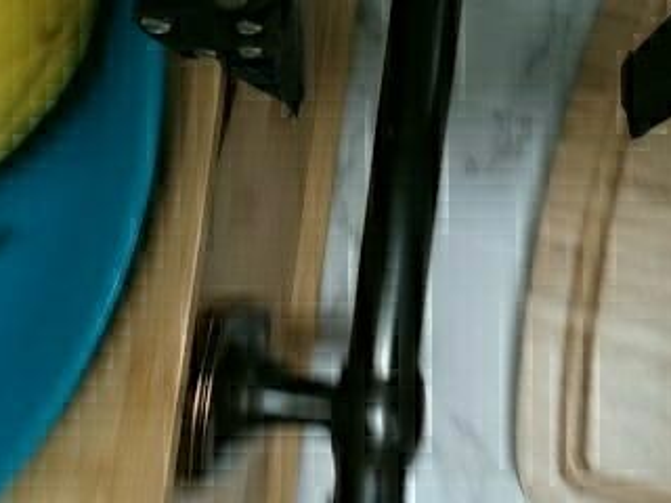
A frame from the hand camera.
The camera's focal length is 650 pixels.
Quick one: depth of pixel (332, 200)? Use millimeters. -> 283 millimeters
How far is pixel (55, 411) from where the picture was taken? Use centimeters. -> 14.3 centimeters
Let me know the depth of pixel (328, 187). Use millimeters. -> 273 millimeters
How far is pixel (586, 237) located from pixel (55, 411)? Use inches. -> 7.5 inches
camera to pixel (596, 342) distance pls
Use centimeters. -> 24.2 centimeters
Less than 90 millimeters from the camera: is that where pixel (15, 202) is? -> No
